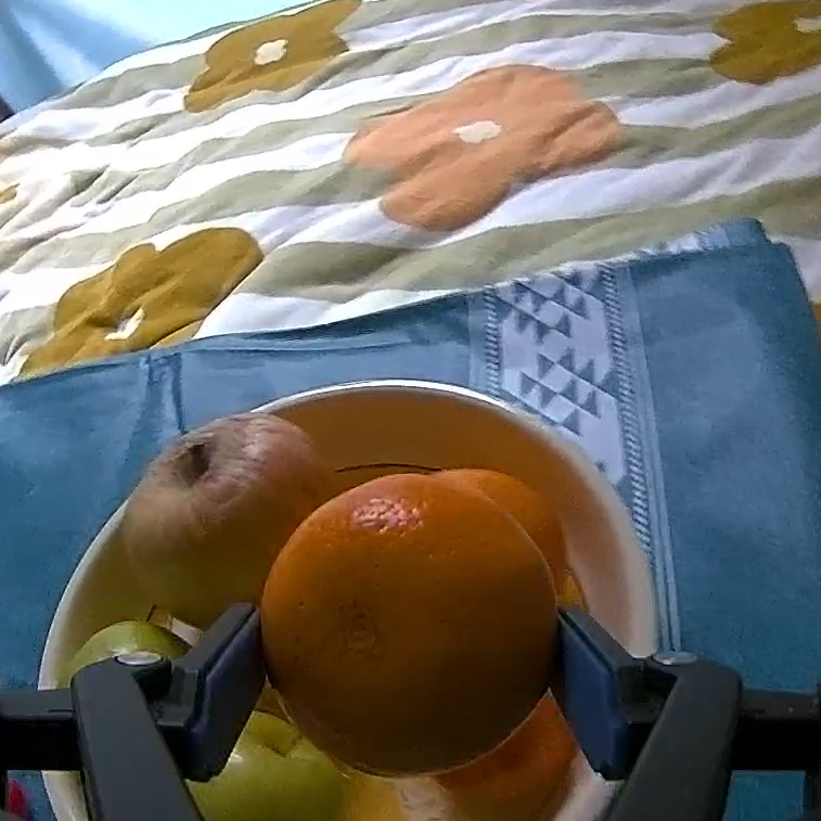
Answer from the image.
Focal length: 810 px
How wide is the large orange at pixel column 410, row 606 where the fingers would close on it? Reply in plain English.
To fit around the large orange at pixel column 410, row 606, the fingers should spread 48 mm.

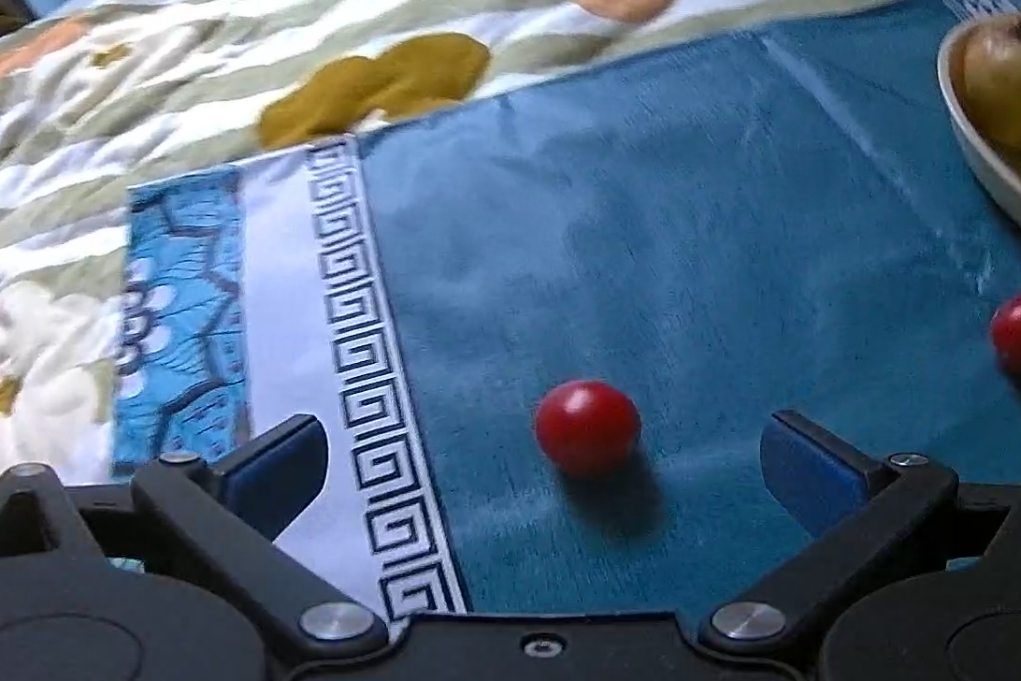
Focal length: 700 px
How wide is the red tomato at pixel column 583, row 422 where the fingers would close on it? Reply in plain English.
To fit around the red tomato at pixel column 583, row 422, the fingers should spread 34 mm.

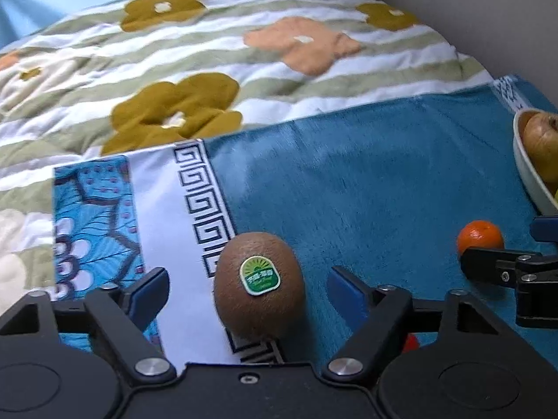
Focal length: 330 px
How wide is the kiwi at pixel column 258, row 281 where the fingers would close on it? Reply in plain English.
To fit around the kiwi at pixel column 258, row 281, the fingers should spread 48 mm.

